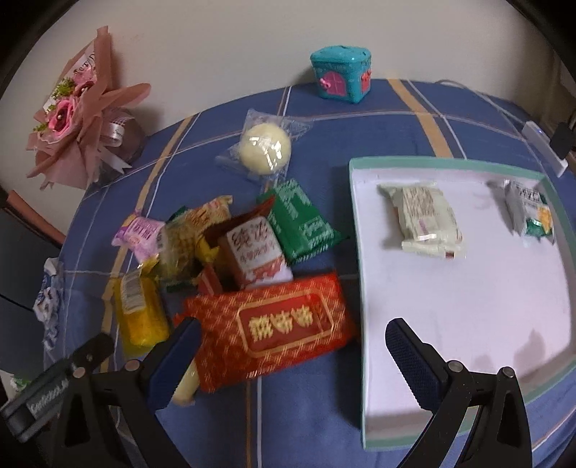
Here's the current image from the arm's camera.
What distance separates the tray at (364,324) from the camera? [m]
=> 0.13 m.
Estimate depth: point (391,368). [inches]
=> 5 in.
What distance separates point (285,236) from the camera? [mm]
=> 176 mm.
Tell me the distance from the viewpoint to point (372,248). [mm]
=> 177 mm.
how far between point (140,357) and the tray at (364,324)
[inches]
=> 8 in.
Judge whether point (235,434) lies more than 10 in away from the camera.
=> No.
